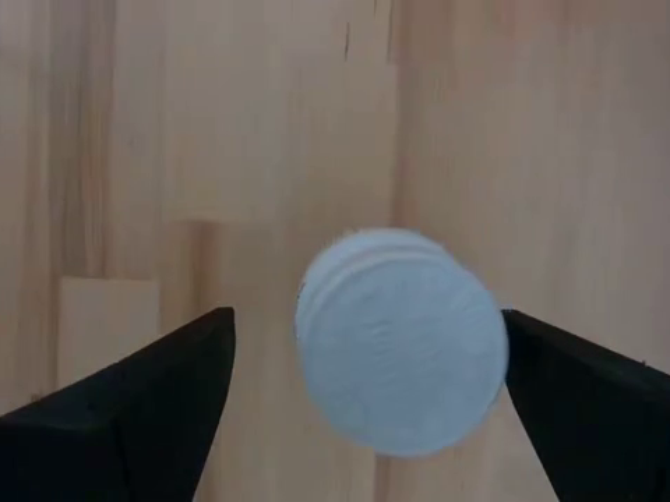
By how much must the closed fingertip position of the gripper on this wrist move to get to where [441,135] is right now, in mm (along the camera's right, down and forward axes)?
(33, -66, 72)

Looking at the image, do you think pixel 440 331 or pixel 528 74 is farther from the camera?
pixel 528 74

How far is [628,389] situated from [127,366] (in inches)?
3.08

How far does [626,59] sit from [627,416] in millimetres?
168

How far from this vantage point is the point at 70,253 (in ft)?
0.602

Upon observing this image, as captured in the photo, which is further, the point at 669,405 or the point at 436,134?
the point at 436,134

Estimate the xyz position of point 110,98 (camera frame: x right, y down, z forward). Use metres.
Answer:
(-0.089, -0.061, 0.179)

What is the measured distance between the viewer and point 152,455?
66mm

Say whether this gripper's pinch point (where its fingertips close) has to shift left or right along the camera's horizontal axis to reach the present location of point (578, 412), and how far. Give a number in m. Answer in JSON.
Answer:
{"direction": "right", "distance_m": 0.033}

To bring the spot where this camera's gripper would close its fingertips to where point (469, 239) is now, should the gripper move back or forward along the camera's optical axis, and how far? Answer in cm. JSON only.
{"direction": "forward", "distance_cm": 7.6}

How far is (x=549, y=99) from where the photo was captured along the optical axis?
18.1cm

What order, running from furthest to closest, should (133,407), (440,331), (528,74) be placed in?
(528,74)
(440,331)
(133,407)

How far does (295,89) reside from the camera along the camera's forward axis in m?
0.180

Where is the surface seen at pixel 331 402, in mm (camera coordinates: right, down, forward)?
(-1, 30, 91)

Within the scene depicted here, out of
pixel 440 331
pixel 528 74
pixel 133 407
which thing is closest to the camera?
pixel 133 407

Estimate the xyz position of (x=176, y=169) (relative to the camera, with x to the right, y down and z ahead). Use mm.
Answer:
(-64, -33, 181)

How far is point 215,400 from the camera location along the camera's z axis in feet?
0.299

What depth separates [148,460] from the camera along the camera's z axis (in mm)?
64

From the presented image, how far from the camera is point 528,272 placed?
18.6 cm

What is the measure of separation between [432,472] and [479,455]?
0.071 feet

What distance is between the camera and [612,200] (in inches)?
7.26

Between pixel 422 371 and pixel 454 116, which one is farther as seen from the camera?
pixel 454 116

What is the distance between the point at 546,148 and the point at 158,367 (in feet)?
0.556

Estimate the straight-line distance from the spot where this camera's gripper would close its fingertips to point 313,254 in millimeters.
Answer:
80

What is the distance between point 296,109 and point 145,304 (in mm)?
101

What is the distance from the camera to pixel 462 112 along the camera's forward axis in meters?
0.181

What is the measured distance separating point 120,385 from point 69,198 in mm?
145
